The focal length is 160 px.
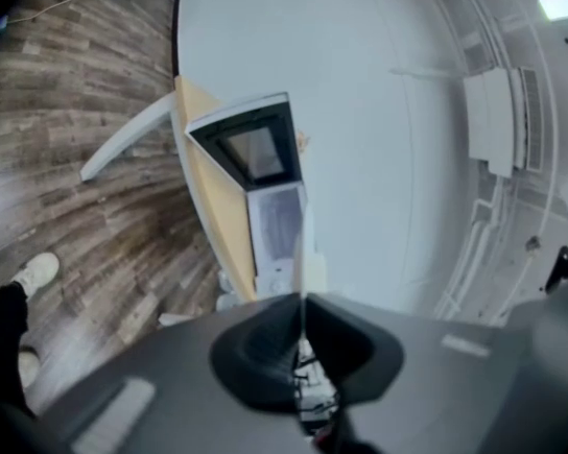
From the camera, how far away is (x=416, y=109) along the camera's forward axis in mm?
921

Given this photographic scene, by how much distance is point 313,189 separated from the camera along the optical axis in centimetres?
126.8

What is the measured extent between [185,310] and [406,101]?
2516mm

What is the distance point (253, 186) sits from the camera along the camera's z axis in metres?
0.583

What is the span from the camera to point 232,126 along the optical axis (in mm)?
307

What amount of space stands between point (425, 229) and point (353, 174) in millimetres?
1166

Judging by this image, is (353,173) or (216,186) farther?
(353,173)

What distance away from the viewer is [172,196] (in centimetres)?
109.5

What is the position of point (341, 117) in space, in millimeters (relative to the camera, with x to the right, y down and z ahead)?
(444, -866, 1019)

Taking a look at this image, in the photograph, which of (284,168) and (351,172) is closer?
(284,168)

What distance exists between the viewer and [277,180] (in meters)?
0.569

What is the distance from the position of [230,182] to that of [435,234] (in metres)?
2.250

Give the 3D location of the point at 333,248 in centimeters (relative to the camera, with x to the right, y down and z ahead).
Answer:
(48.9, 22.3, 150.9)

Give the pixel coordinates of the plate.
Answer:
[300, 253]

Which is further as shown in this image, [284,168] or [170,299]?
[170,299]

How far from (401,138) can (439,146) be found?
52.5 centimetres

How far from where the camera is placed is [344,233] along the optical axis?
4.715ft

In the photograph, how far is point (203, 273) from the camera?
1310 mm
